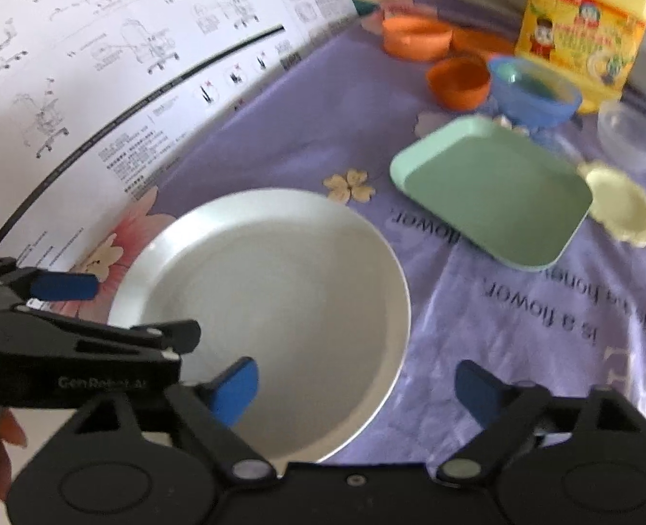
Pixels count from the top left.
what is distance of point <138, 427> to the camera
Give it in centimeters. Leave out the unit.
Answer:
6.5
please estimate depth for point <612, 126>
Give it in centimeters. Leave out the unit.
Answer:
28.1
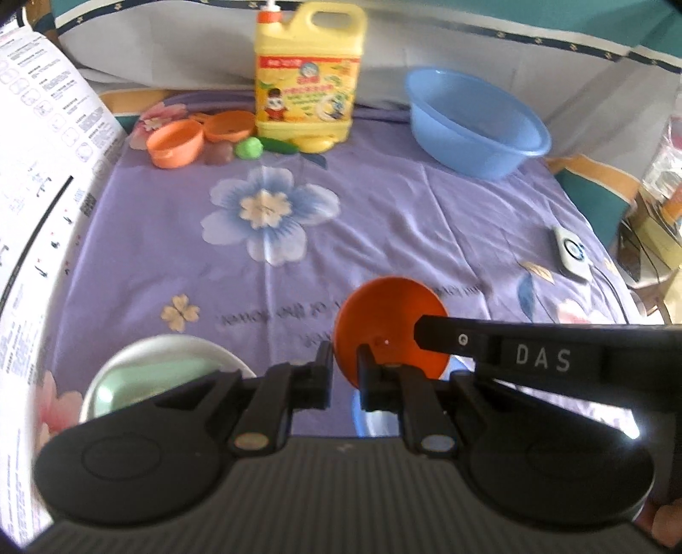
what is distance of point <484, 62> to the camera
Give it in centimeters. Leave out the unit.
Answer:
48.2
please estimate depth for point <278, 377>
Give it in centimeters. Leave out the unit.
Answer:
9.4
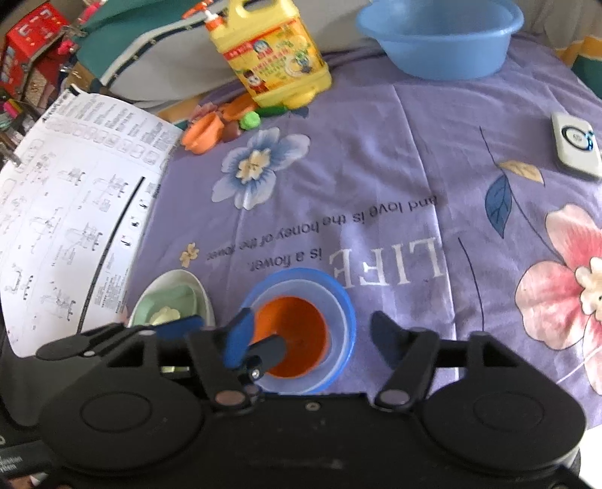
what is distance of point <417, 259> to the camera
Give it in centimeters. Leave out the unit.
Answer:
23.4
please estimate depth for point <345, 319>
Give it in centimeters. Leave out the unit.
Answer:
19.2
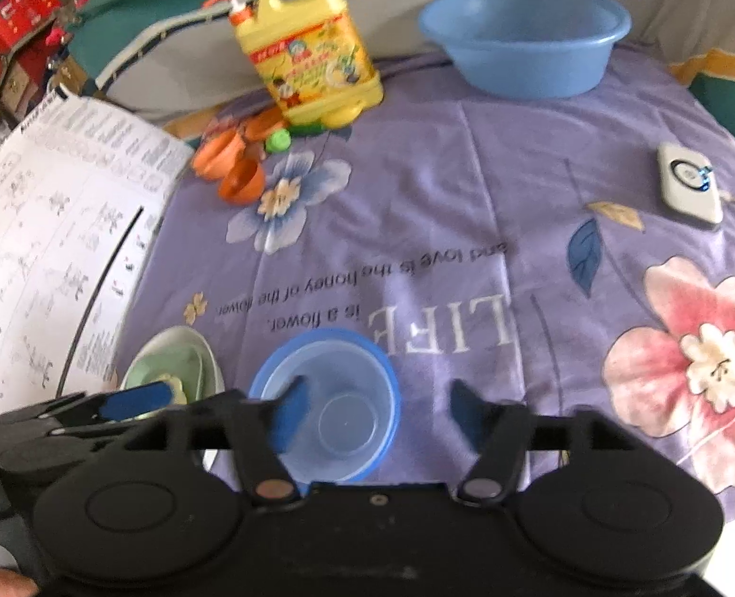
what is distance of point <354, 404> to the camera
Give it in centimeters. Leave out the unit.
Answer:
24.3
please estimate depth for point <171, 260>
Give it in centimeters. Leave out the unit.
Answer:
45.1
